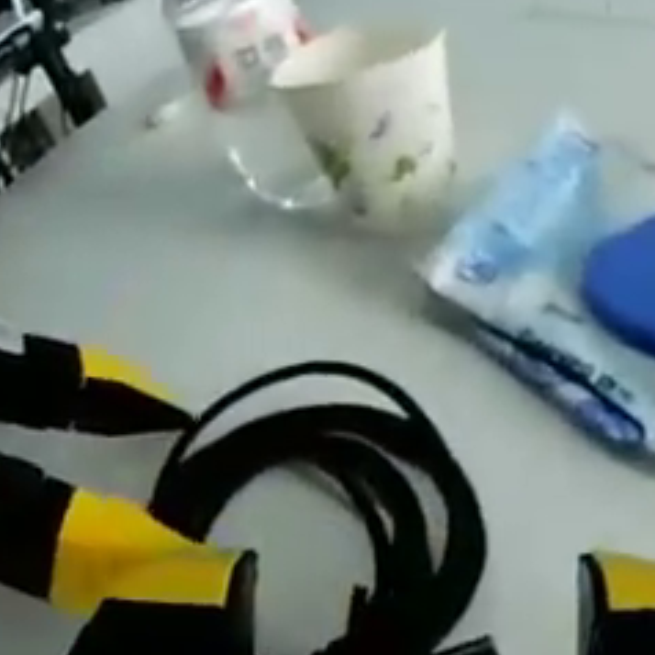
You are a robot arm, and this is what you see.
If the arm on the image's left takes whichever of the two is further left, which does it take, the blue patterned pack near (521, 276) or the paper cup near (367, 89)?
The paper cup

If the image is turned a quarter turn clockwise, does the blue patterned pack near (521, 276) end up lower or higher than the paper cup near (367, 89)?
Lower

